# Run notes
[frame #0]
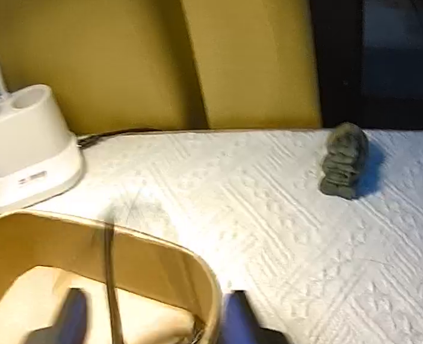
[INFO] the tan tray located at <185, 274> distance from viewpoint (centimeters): 18.1
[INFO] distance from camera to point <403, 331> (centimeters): 17.8
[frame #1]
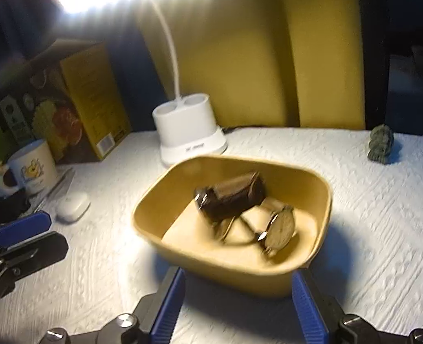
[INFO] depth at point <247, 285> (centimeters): 16.5
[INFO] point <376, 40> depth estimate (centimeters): 28.4
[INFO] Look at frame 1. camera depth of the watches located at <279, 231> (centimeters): 20.1
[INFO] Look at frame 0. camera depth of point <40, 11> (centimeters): 29.0
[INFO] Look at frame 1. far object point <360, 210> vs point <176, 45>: point <176, 45>
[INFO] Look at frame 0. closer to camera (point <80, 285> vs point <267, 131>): point <80, 285>
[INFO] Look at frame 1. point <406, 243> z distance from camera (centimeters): 17.6
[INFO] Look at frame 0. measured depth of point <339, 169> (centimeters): 25.9
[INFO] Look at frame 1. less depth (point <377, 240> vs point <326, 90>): point <377, 240>
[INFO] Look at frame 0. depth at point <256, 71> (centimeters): 30.7
